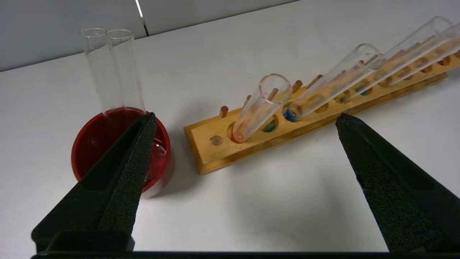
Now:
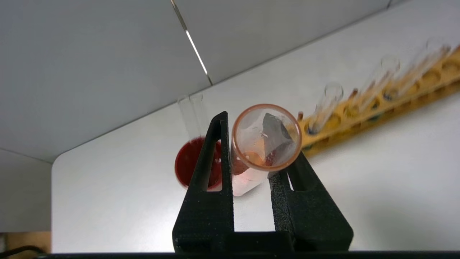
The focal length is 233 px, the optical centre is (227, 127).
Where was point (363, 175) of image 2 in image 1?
[330, 173]
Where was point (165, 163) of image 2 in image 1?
[62, 142]
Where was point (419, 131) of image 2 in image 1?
[385, 126]
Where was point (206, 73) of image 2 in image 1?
[141, 16]
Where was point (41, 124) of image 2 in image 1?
out of view
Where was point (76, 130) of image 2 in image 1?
out of view
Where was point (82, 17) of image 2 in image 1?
out of view
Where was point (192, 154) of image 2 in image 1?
[106, 135]
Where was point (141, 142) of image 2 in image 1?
[19, 106]
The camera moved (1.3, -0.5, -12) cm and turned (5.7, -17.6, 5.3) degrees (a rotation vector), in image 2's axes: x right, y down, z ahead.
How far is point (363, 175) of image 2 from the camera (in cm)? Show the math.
Match in image 1: (330, 173)
Lens distortion: small
Without the rotation = (330, 173) rotated by (-5.7, 17.6, -5.3) degrees = (444, 195)
Parallax in x = 444 - 363 = 81 px
Pixels from centre = 444 - 227 = 217 px
Depth = (focal length * move right - pixels from centre * move ahead) / parallax = (233 * 1.3 - 217 * (-12)) / 81 = (302.9 - (-2604)) / 81 = 2906.9 / 81 = 35.9 cm
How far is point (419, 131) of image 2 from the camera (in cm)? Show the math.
Match in image 1: (385, 126)
Lens distortion: small
Without the rotation = (385, 126) rotated by (-5.7, 17.6, -5.3) degrees = (523, 129)
Parallax in x = 523 - 419 = 104 px
Pixels from centre = 523 - 227 = 296 px
Depth = (focal length * move right - pixels from centre * move ahead) / parallax = (233 * 1.3 - 296 * (-12)) / 104 = (302.9 - (-3552)) / 104 = 3854.9 / 104 = 37.1 cm
